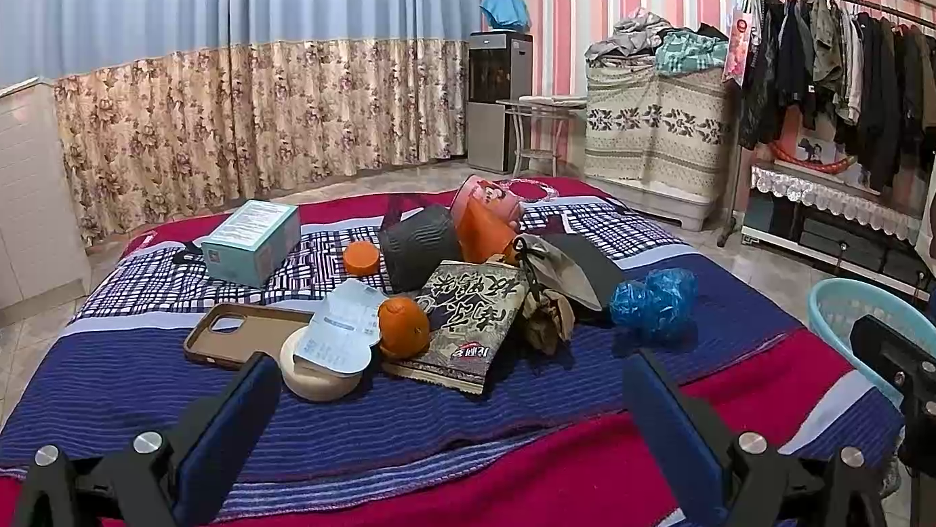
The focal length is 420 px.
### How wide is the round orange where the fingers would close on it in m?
I'd say 0.037m.

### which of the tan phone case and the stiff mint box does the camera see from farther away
The stiff mint box, by depth.

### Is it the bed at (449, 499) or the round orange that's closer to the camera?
The bed, I think.

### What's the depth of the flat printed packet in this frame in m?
I'd say 0.296m.

